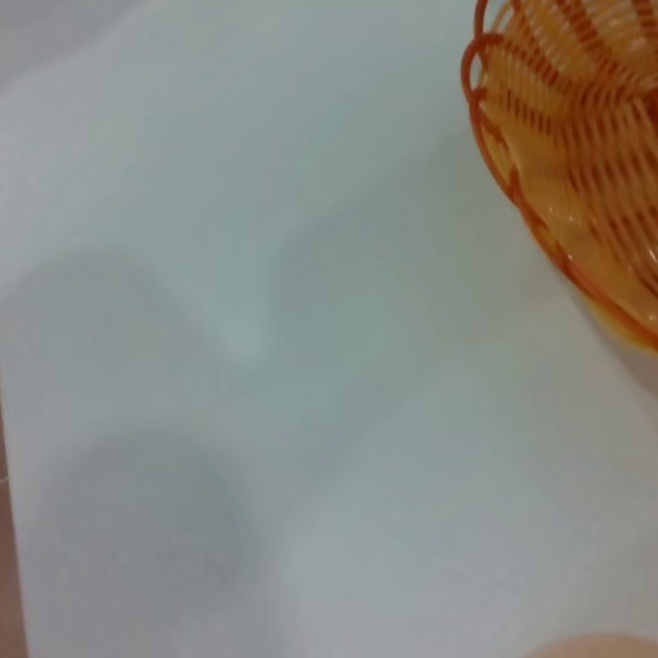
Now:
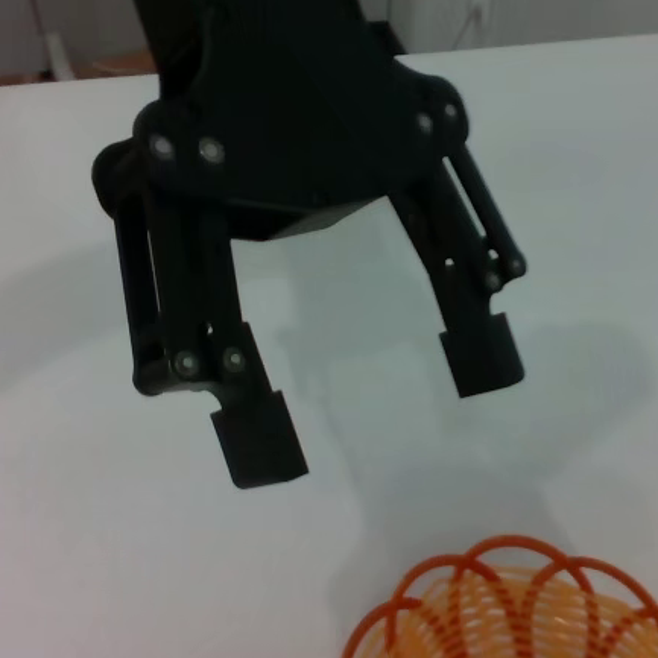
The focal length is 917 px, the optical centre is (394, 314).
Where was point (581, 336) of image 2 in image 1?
out of view
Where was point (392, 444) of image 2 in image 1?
out of view
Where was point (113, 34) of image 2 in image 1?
out of view
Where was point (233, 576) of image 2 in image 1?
[375, 61]
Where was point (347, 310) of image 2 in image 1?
out of view
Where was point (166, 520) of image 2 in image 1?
[307, 36]
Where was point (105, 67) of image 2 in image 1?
out of view
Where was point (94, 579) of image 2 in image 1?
[260, 88]
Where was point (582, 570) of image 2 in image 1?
out of view
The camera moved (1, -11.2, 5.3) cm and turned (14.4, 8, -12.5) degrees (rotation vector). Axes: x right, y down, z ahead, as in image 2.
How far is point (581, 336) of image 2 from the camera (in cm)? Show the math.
Same point in image 1: out of view, so can't triangulate
Depth by eye: about 45.8 cm
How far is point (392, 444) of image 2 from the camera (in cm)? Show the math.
Same point in image 1: out of view, so can't triangulate
Depth by eye: about 40.0 cm
